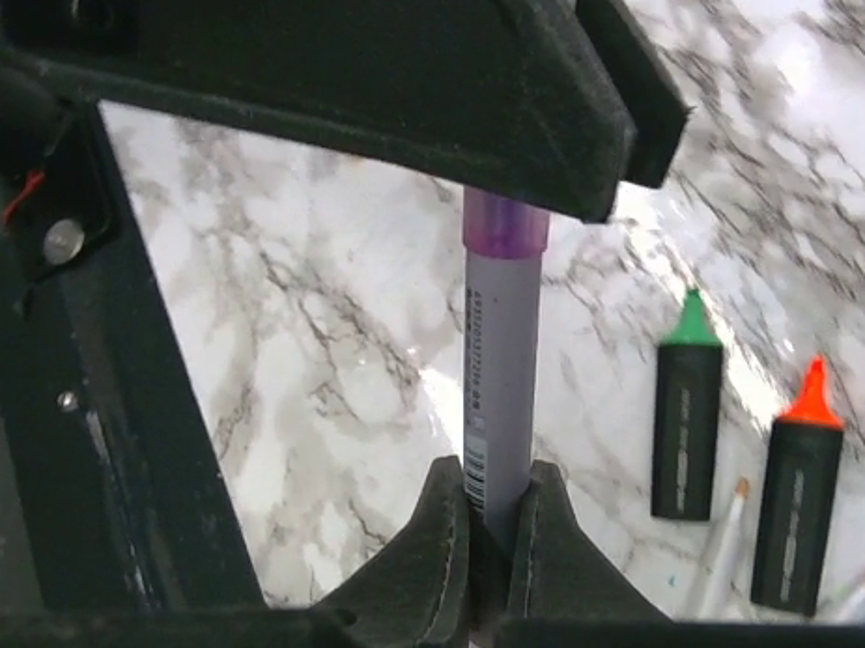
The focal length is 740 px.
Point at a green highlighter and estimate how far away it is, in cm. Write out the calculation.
Location: (690, 359)
Opposite edges: (682, 520), (694, 290)
Span in the image = √((694 − 682)² + (520 − 290)²) = 230 px
Real span ≈ 9.6 cm
Distance = focal length × real span / span in the image = 740 × 9.6 / 230 = 30.9 cm
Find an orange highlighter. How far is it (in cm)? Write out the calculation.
Location: (806, 434)
Opposite edges: (765, 479), (834, 489)
Span in the image = √((834 − 765)² + (489 − 479)²) = 70 px
Real span ≈ 2.5 cm
Distance = focal length × real span / span in the image = 740 × 2.5 / 70 = 26.4 cm
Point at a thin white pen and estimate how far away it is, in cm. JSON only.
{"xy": [710, 585], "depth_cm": 28.2}
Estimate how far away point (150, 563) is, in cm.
37.4
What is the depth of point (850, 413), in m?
0.293
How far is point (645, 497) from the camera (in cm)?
30.9
